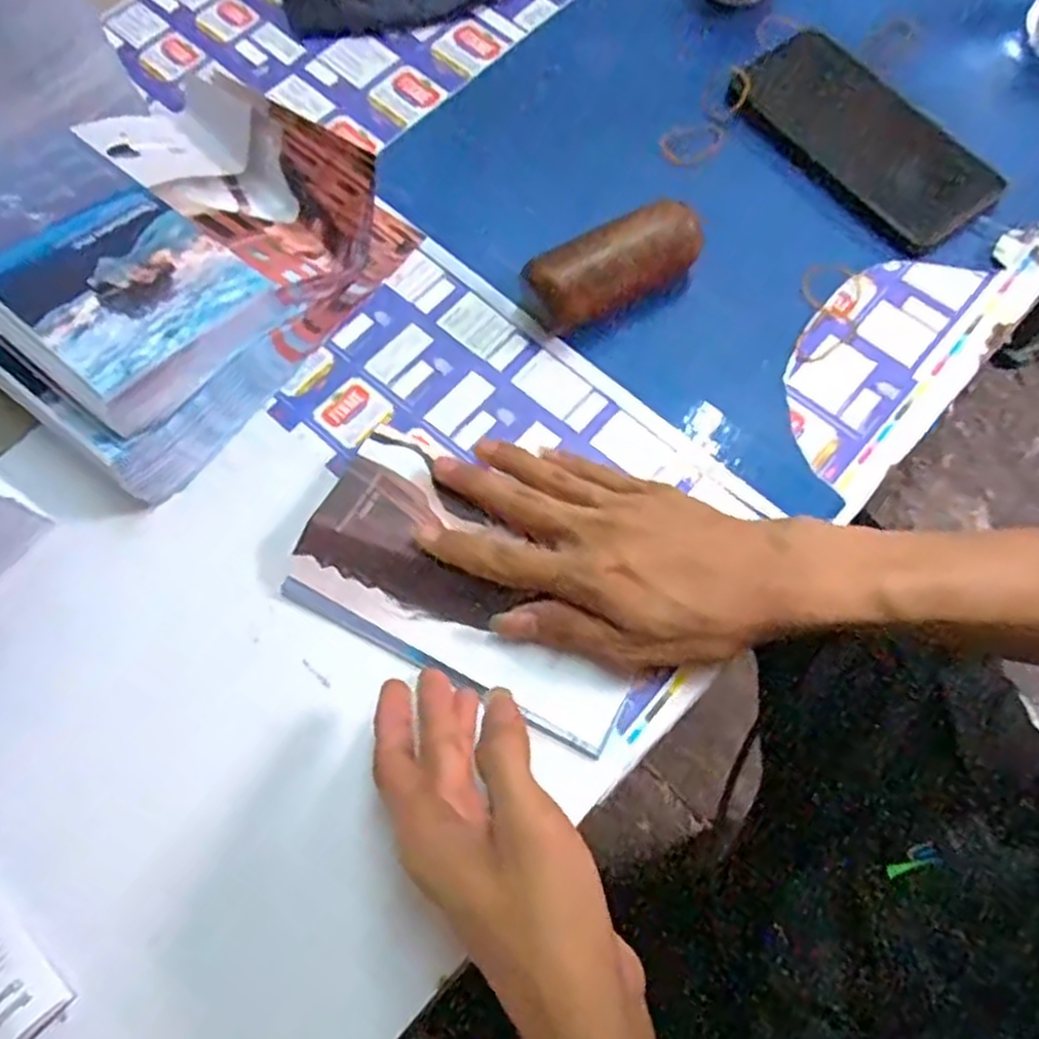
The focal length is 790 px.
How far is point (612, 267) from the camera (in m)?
0.420
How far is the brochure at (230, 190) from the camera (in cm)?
46.6
